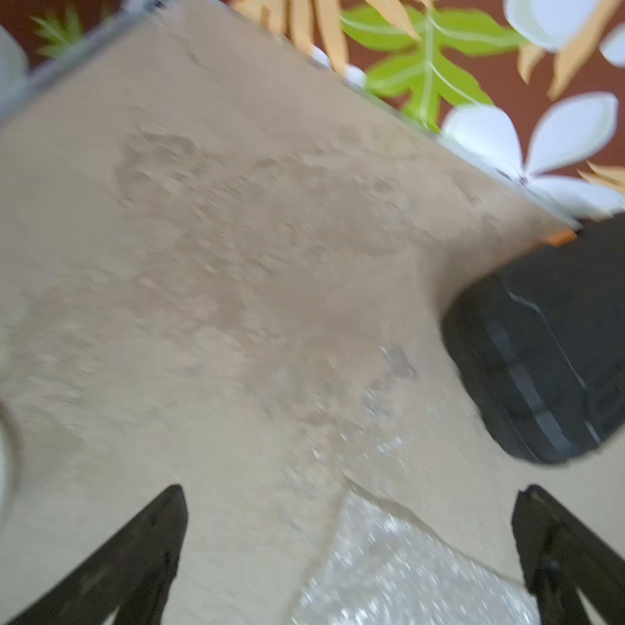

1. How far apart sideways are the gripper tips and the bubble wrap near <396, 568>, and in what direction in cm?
Right by 3 centimeters.
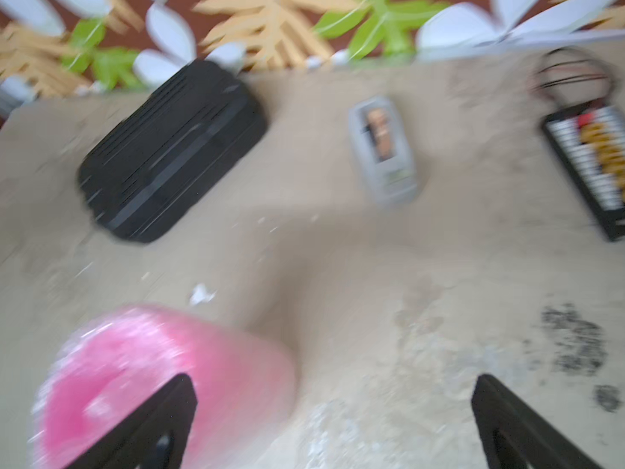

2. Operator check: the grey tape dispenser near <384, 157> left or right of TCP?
Right.
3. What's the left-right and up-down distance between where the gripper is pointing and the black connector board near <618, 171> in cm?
Right by 27 centimeters; up by 1 centimeter.
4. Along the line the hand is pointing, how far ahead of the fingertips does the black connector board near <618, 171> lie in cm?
21 centimeters.
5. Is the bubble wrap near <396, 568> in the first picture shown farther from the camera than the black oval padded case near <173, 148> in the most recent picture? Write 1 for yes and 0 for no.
0
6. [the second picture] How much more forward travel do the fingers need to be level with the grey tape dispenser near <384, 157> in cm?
26 centimeters.
